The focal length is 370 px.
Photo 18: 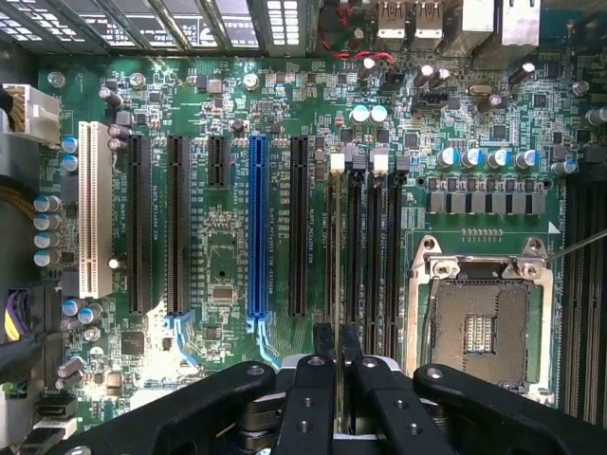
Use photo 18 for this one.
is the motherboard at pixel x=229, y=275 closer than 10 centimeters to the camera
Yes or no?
No
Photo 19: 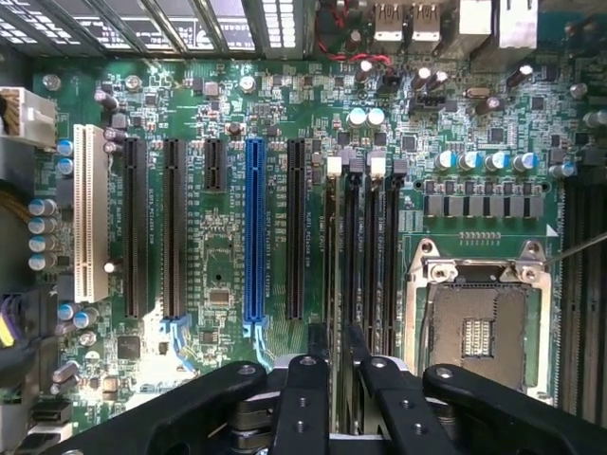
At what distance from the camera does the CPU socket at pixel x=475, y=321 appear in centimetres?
19.3 centimeters
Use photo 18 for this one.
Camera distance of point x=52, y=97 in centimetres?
18.3 centimeters
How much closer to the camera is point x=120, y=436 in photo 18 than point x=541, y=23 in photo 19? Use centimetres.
10.7 centimeters
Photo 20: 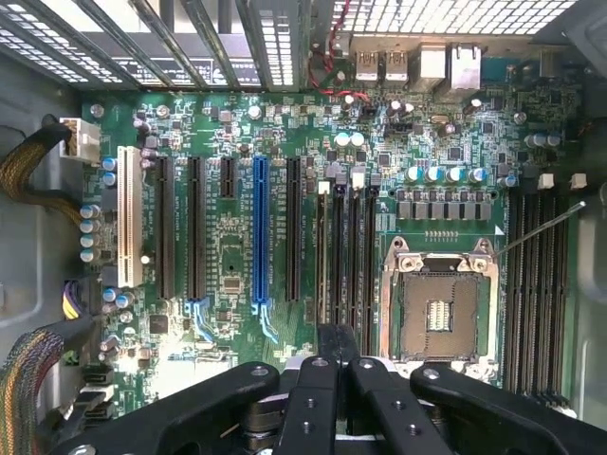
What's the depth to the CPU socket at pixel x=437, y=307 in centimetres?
24.1 centimeters
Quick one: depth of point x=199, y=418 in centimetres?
8.5 centimeters
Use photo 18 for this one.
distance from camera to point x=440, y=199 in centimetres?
18.8 centimeters
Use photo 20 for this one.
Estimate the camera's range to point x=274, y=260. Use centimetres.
23.9 centimeters
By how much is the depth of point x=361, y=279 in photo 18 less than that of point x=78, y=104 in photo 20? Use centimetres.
4.1 centimeters
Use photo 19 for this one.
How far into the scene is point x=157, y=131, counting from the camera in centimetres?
18.9 centimeters
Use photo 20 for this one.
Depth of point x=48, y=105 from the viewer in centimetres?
21.4 centimeters
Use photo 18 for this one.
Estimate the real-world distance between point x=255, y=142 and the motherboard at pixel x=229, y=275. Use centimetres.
7.0 centimeters
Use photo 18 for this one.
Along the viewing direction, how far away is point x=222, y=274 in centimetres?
19.2 centimeters
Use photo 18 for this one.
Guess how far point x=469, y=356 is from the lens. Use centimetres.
19.4 centimeters
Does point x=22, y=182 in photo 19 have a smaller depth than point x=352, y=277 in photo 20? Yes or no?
Yes
